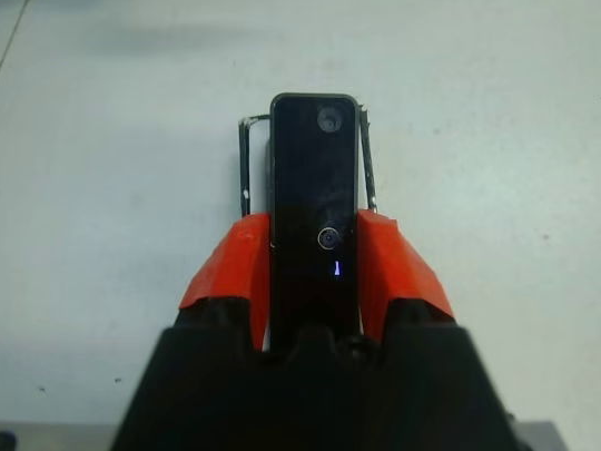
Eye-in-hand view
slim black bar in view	yes
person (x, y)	no person in this image
